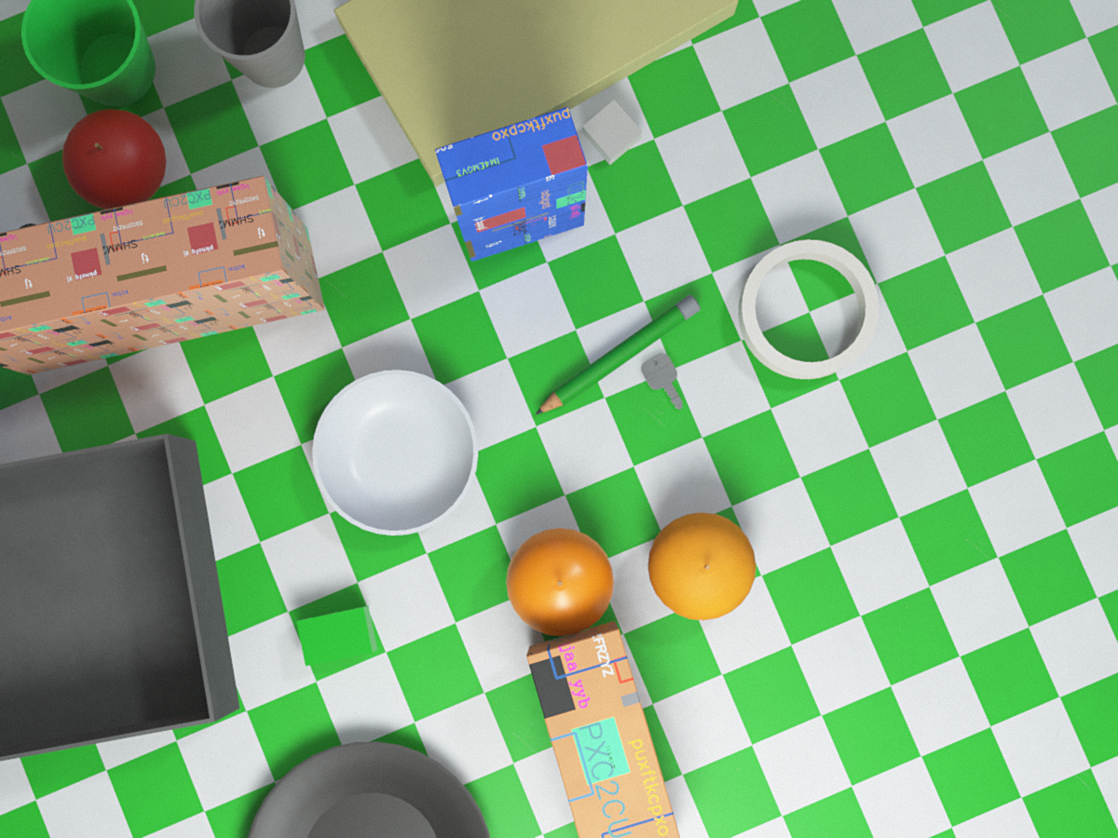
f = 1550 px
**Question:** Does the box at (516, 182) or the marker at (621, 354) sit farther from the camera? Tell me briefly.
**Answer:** The marker, I'd say.

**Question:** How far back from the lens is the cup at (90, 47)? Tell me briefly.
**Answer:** 109.8 centimeters or so.

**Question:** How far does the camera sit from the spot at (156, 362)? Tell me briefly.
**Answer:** Roughly 108.5 centimeters from the viewpoint.

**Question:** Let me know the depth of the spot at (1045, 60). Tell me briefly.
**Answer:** Roughly 109.9 centimeters from the viewpoint.

